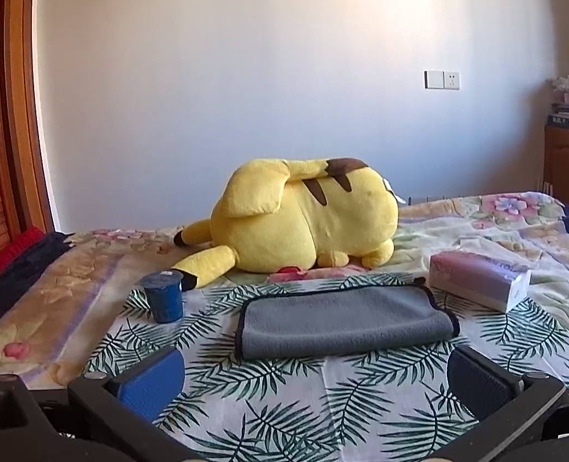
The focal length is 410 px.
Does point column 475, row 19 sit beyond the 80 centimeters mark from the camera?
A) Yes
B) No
A)
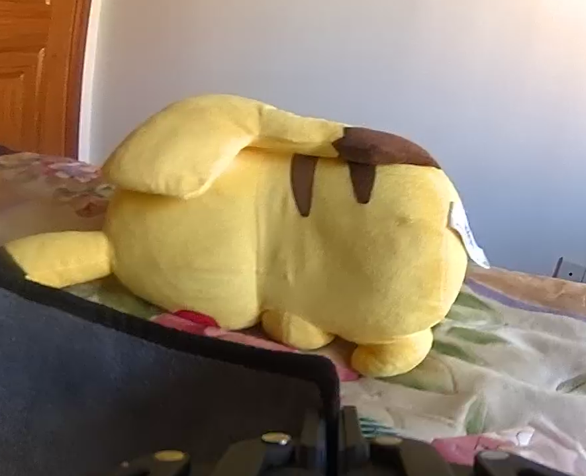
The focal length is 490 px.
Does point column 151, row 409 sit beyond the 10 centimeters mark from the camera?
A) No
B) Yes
B)
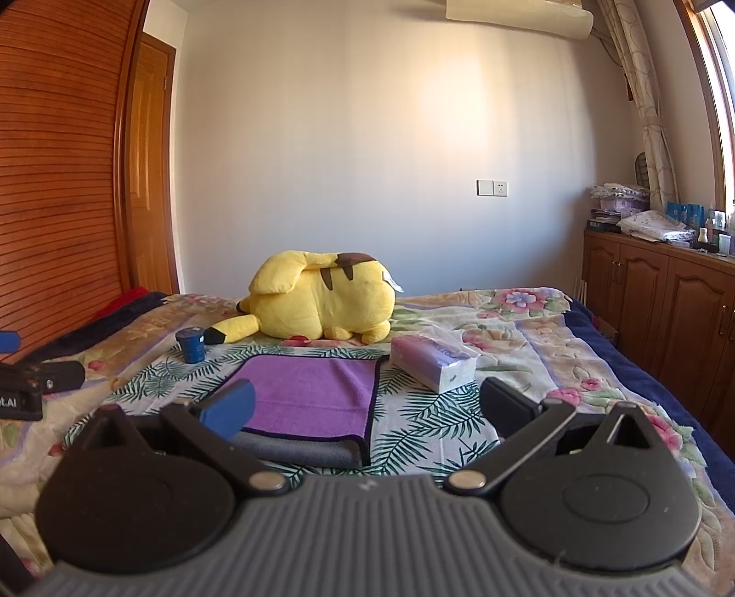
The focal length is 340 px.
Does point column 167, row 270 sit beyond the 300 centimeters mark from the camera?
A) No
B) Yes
A)
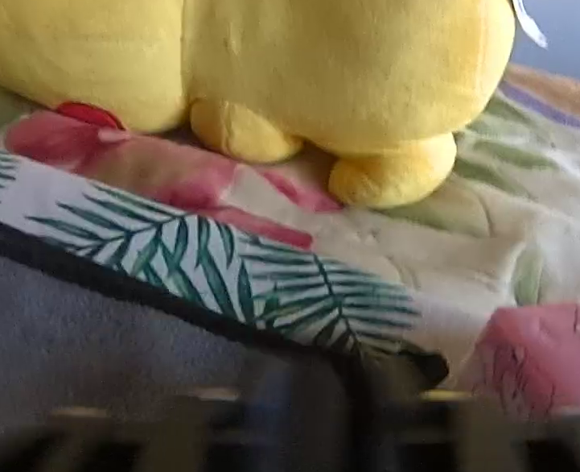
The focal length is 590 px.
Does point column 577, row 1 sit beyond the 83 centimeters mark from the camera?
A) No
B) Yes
B)
